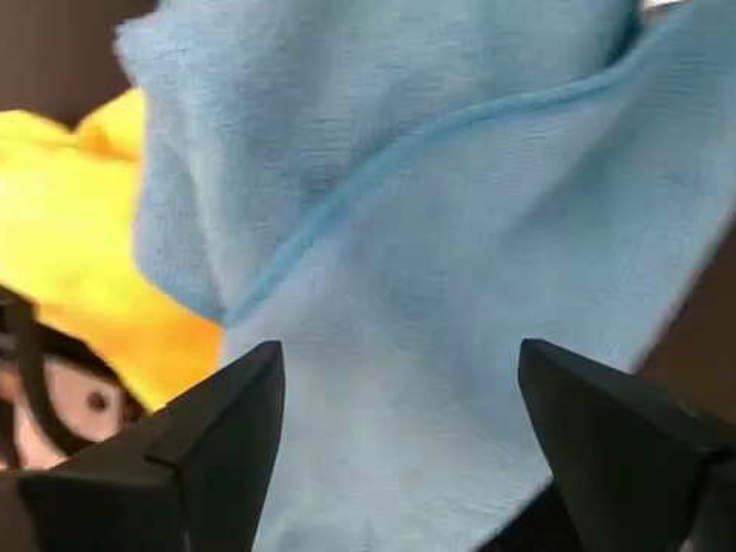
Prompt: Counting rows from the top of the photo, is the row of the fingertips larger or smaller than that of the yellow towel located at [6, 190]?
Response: Larger.

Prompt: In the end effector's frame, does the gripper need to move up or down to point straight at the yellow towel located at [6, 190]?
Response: Up.

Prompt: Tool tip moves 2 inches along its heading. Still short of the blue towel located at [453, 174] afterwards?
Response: No.

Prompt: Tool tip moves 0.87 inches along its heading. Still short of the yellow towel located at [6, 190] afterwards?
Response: Yes.

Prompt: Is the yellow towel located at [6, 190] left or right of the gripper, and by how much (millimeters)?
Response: 117 millimeters to the left.

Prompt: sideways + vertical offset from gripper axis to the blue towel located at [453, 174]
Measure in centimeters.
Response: 1.7 centimeters to the right, 3.7 centimeters up.

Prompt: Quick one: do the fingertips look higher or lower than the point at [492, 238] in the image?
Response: Lower.

